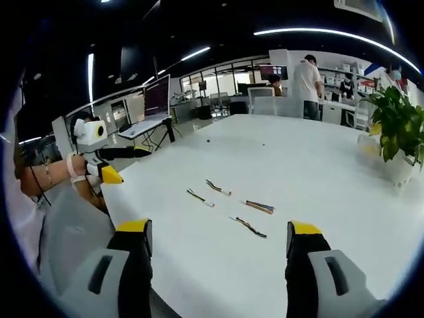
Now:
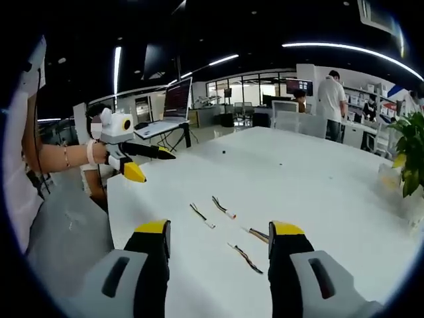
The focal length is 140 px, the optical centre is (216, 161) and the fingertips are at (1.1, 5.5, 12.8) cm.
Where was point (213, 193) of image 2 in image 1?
[206, 177]
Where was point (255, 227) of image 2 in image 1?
[251, 199]
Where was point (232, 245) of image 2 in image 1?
[234, 218]
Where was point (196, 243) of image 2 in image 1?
[200, 222]
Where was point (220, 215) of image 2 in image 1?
[217, 194]
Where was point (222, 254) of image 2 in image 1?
[224, 227]
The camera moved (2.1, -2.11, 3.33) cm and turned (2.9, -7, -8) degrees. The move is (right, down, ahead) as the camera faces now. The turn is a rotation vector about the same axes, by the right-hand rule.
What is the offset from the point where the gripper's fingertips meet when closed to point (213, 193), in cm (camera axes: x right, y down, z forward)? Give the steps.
Same point in image 1: (206, 177)
Lens distortion: small
With the camera's turn undone = (206, 177) rotated by (-2.9, 7, 8) degrees = (220, 184)
Disparity in y = 184 - 193 = -9 px, too small to triangulate
Depth by eye ≈ 39.1 cm
Right of the camera ≈ -0.8 cm
Down from the camera ≈ 9.1 cm
From the fingertips = (right, down, depth) - fingertips = (-0.8, 9.1, 39.1) - (1.1, 5.5, 12.8) = (-1.9, 3.6, 26.3) cm
Is that point where the fingertips would close? no
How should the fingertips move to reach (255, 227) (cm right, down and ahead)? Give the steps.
Same point in image 1: (251, 199)
Lens distortion: too large to triangulate
Depth by eye ≈ 26.6 cm
Right of the camera ≈ 8.3 cm
Down from the camera ≈ 14.0 cm
From the fingertips = (right, down, depth) - fingertips = (8.3, 14.0, 26.6) - (1.1, 5.5, 12.8) = (7.2, 8.5, 13.8) cm
Is that point where the fingertips would close? no
